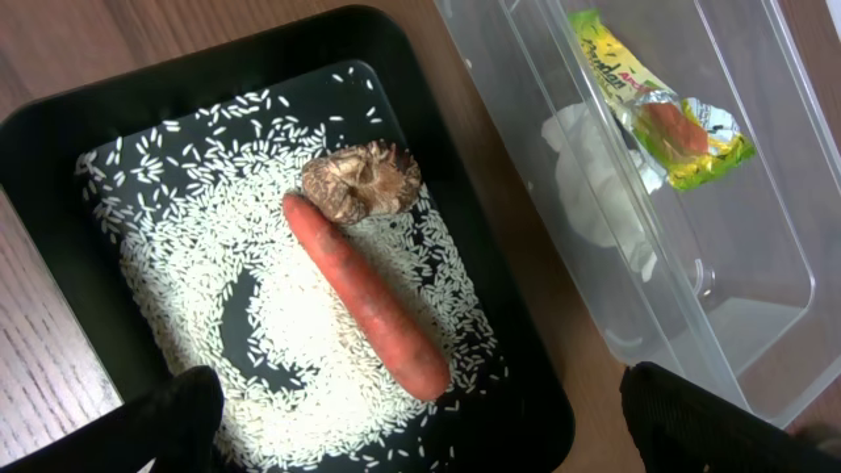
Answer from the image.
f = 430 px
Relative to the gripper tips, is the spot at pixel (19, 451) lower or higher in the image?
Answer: The spot at pixel (19, 451) is lower in the image.
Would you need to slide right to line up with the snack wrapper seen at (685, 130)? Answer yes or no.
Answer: yes
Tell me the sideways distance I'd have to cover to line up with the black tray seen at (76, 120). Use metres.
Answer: Around 0.155 m left.
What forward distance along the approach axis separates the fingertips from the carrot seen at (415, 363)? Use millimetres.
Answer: The carrot seen at (415, 363): 102 mm.
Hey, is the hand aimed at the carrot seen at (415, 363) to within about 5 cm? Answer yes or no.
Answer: no
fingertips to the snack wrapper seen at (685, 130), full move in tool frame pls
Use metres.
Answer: You'd move 0.143 m right, 0.023 m up and 0.162 m forward.
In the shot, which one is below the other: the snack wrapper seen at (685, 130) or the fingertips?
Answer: The fingertips appear below the snack wrapper seen at (685, 130) in the shot.
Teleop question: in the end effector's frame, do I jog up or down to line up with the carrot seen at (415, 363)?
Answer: To aim directly at the carrot seen at (415, 363), the end effector must shift, in its own frame, down.
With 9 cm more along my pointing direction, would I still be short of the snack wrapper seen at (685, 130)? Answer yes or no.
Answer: yes
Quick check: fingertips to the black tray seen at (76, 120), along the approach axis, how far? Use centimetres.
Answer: Approx. 12.2 cm.
